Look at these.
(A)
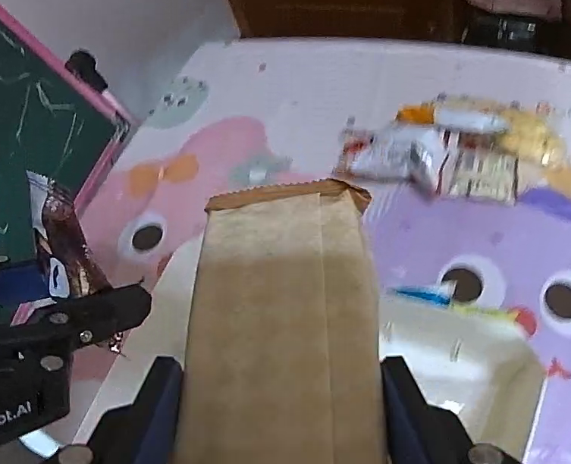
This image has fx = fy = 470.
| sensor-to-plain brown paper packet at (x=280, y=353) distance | 12.1 cm. |
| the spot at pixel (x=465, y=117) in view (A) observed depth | 43.5 cm. |
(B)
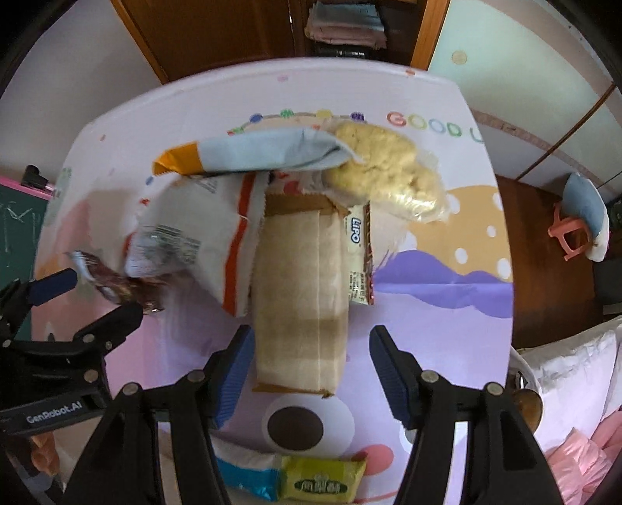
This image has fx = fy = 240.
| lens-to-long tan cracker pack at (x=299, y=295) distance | 13.5 cm. |
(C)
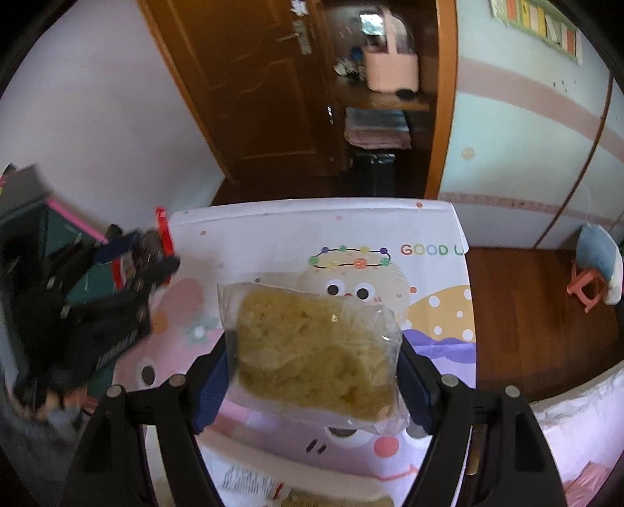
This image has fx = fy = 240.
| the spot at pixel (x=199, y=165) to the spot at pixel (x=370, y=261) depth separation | 94.5 cm. |
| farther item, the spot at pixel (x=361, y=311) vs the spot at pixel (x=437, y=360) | The spot at pixel (x=437, y=360). |
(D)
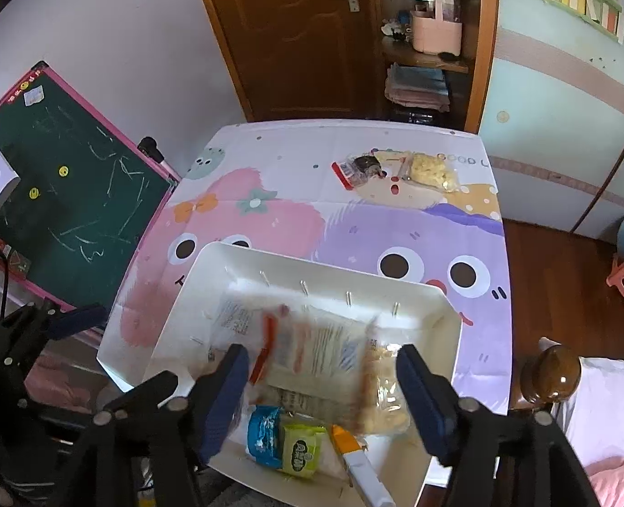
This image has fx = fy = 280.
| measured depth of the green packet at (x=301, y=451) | 23.6 cm. |
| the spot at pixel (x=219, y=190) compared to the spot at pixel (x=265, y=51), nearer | The spot at pixel (x=219, y=190). |
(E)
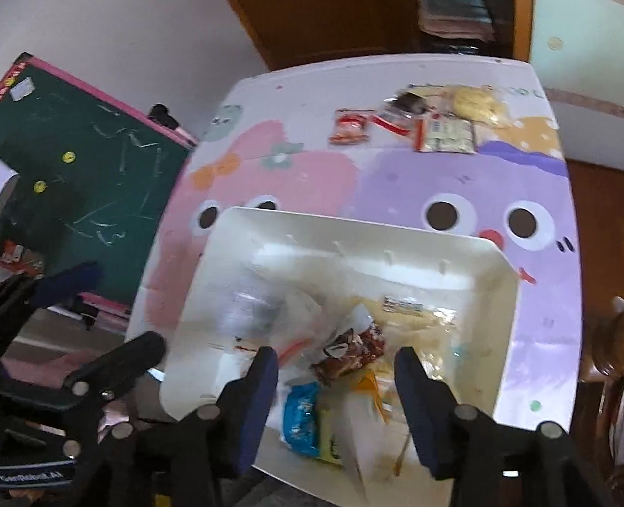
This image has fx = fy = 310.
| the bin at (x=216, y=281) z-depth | 34.1 cm. |
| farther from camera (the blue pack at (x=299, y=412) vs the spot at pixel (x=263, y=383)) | The blue pack at (x=299, y=412). |
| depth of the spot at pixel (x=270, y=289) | 36.4 cm. |
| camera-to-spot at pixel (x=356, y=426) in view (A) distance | 10.3 cm. |
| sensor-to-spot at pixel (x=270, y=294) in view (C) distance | 10.5 cm. |
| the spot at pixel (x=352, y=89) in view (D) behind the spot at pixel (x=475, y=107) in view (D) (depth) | 62.3 cm. |
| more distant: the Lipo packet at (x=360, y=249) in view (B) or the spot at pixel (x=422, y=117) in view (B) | The spot at pixel (x=422, y=117) in view (B). |
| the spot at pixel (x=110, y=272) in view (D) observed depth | 60.3 cm. |
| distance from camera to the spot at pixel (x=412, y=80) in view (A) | 57.6 cm. |
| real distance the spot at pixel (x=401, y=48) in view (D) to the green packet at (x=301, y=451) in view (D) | 118.4 cm. |
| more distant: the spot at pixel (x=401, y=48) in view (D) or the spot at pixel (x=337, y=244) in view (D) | The spot at pixel (x=401, y=48) in view (D). |
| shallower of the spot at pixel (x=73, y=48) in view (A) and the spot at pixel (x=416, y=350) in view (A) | The spot at pixel (x=416, y=350) in view (A). |
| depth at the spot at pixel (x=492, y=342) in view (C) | 79.9 cm. |
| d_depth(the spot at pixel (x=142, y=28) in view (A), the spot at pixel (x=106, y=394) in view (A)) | 99.1 cm. |
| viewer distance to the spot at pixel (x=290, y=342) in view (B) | 13.4 cm. |
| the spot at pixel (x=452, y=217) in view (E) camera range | 32.3 cm. |
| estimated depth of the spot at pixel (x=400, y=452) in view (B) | 13.0 cm. |
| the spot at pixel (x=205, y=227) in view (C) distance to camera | 48.0 cm. |
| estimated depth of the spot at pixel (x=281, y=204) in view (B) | 13.6 cm. |
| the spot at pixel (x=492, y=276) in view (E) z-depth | 24.9 cm. |
